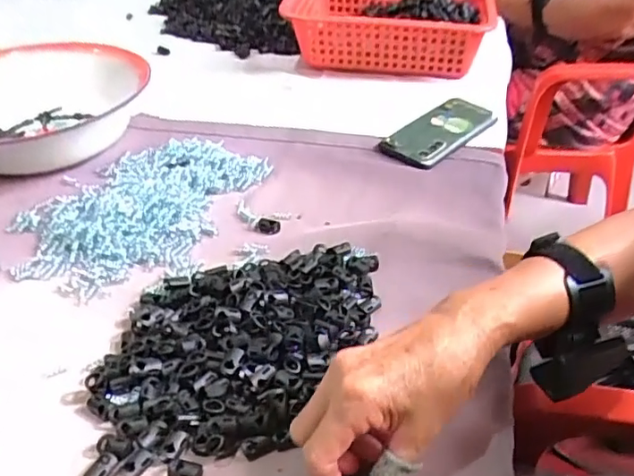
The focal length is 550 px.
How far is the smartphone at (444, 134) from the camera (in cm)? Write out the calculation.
Opposite edges: (377, 149), (496, 118)
Real size across the line of sight ≈ 15.2 cm
Size in pixels = sqrt((496 - 377)^2 + (149 - 118)^2) = 123 px
Depth = focal length * real size / size in pixels = 550 * 15.2 / 123 = 68.0 cm
